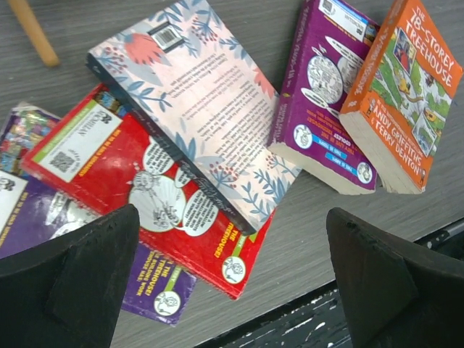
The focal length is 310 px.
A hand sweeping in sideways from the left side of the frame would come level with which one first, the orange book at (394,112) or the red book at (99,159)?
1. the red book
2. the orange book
1
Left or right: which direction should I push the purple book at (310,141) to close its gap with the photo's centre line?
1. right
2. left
2
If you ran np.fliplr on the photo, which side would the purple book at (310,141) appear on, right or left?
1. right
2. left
2
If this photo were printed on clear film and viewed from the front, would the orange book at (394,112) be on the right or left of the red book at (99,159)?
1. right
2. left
1
